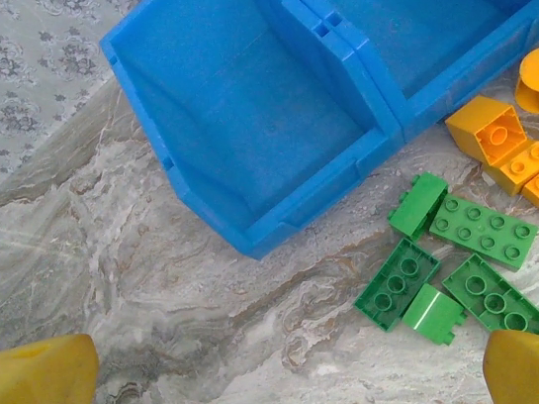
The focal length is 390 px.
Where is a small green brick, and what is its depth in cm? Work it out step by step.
Position in the image: (408, 267)
Edge pixels: (371, 319), (422, 250)
Size in the image = √((422 - 371)² + (319 - 250)²) = 86 px
Physical size ≈ 6.4 cm
Depth = focal length × physical size / size in the image = 390 × 6.4 / 86 = 29.0 cm
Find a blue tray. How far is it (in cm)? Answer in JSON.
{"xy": [270, 106], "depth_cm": 39.6}
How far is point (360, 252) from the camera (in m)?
0.321
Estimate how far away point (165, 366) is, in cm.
36.1
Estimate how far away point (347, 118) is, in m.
0.358
